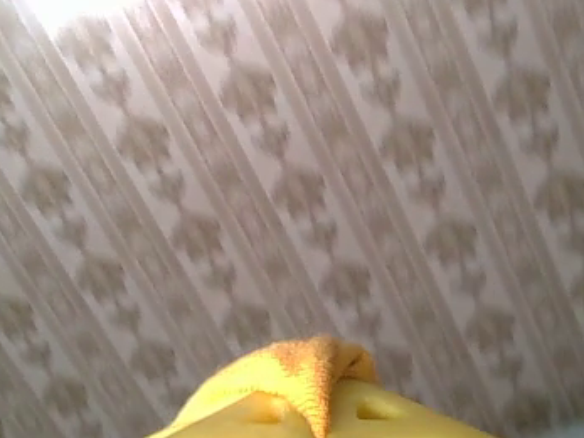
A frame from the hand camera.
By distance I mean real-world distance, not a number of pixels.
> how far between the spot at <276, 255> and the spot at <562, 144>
roughly 36.6cm
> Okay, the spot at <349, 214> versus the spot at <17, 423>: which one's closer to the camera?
the spot at <349, 214>
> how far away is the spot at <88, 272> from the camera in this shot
roughly 85.6cm
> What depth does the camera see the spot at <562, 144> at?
roughly 74.9cm
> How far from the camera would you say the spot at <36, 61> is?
roughly 75.4cm
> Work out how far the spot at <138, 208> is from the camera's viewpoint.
roughly 81.6cm
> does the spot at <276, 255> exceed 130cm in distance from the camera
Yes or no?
no
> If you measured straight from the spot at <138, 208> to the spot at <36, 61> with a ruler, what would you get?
roughly 20.9cm
